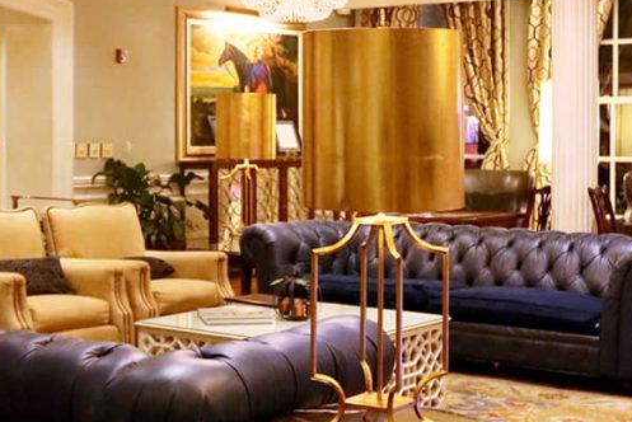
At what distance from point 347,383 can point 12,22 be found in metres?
7.30

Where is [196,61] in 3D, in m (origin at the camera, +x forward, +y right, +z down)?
(11.43, -1.10, -1.37)

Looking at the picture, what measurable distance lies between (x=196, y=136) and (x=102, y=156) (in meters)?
1.04

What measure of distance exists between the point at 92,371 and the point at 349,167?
39.5 inches

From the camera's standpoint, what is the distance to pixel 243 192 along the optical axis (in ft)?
31.1

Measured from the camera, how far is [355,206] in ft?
9.36

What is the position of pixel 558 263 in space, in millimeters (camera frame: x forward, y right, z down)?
(7016, 1367, 296)

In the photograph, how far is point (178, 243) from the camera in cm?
1092

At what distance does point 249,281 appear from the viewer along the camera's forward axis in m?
8.19

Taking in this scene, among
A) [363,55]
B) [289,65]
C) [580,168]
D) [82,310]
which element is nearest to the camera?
[363,55]

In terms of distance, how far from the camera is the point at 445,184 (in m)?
2.89

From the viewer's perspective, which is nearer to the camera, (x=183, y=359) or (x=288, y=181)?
(x=183, y=359)

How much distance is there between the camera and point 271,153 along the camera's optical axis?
9.06 metres

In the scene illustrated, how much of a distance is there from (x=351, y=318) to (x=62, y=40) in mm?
6602

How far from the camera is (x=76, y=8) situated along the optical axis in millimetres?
10373

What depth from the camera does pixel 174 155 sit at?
11.3 m

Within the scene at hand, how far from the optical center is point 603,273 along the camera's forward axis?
6.78 metres

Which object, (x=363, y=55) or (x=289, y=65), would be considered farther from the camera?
(x=289, y=65)

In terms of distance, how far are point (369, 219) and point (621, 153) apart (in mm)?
9409

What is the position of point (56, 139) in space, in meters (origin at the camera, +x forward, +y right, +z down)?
(10.35, -2.15, -0.60)

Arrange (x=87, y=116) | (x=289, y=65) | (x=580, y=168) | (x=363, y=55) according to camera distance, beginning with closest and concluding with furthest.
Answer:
(x=363, y=55) < (x=580, y=168) < (x=87, y=116) < (x=289, y=65)

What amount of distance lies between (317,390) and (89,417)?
66 centimetres

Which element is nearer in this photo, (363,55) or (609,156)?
(363,55)
